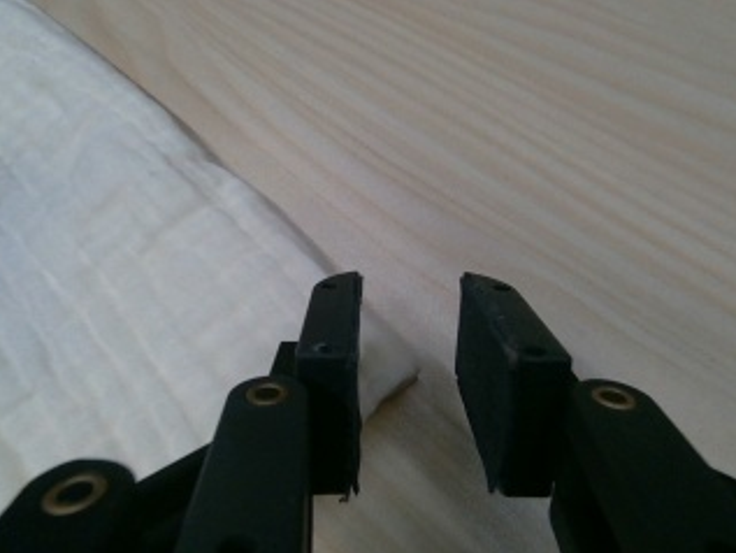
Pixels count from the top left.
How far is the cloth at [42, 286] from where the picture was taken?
5.5in
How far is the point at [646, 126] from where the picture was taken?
6.2in
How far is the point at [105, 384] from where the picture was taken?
5.0in
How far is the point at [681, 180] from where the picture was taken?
5.9in
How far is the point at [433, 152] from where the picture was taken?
6.2in
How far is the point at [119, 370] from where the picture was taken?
5.0in
